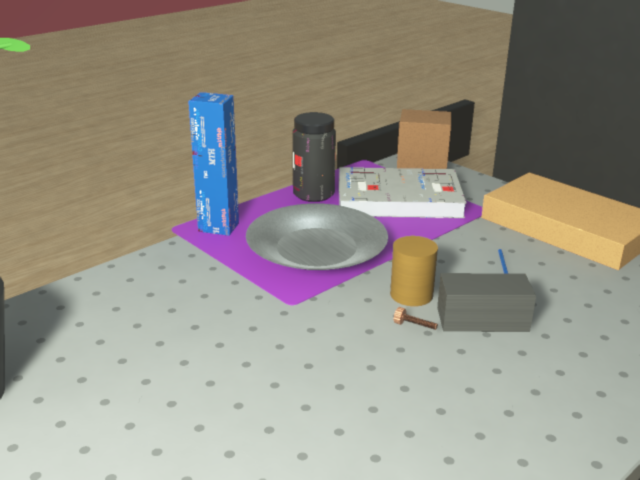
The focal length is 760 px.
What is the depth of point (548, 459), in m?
0.677
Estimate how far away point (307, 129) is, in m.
1.084
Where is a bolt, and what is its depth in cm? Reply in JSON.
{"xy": [403, 317], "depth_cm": 85.5}
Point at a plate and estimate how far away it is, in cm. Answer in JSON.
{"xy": [316, 236], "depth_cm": 103.4}
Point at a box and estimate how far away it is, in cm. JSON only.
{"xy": [567, 219], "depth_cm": 101.8}
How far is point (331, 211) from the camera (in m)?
1.072
